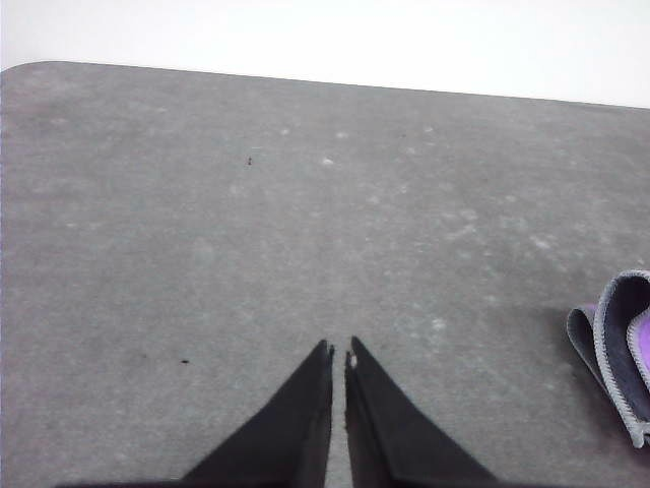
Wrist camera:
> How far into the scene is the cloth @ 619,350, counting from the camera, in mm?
259 mm
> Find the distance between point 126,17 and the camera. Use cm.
65.1 cm
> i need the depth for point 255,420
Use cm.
8.4 cm
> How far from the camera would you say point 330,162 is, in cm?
47.6 cm
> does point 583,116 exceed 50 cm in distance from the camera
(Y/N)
Y
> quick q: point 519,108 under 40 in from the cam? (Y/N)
Y
